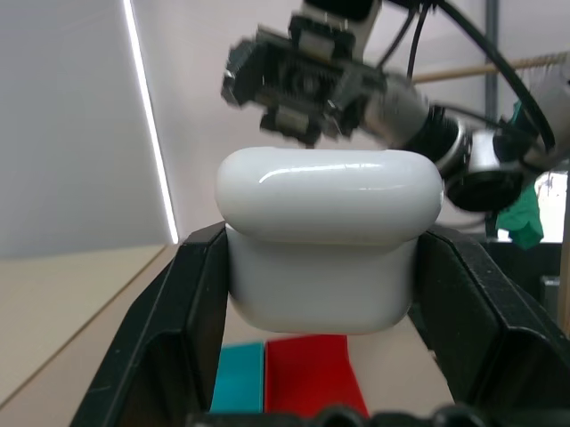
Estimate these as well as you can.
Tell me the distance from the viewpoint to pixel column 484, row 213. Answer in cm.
34.0 cm
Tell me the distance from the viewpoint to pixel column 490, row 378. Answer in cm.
6.3 cm
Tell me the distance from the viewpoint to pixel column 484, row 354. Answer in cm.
6.2 cm
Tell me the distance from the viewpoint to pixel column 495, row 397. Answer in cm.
6.4 cm
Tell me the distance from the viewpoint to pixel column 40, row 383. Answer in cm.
32.9 cm
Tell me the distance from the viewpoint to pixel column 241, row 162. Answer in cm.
7.8 cm
